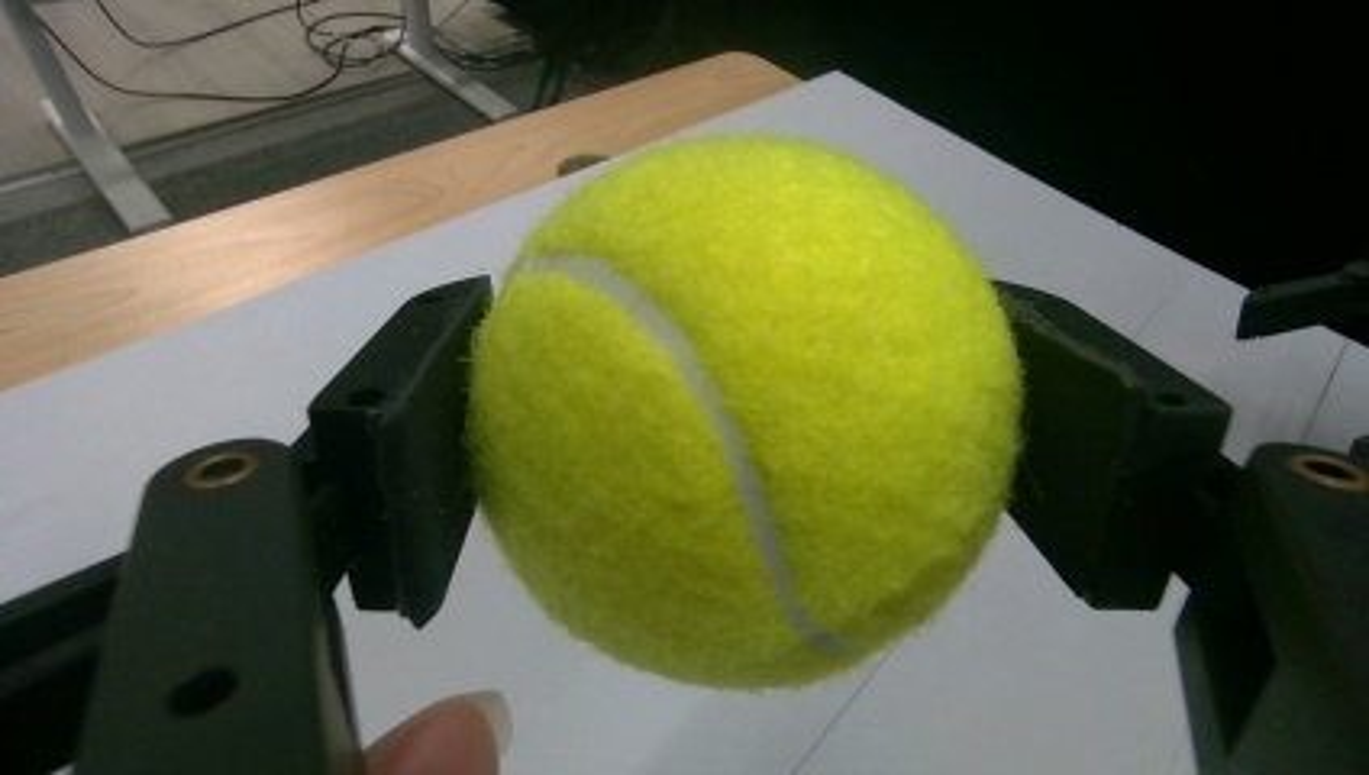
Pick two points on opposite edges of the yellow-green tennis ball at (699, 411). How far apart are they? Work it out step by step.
Real span ≈ 6.6 cm
Opposite edges: (473, 411), (1018, 411)
Span in pixels = 1018 - 473 = 545 px
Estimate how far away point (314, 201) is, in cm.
40.4
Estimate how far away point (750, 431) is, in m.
0.070
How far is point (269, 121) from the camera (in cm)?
157.2
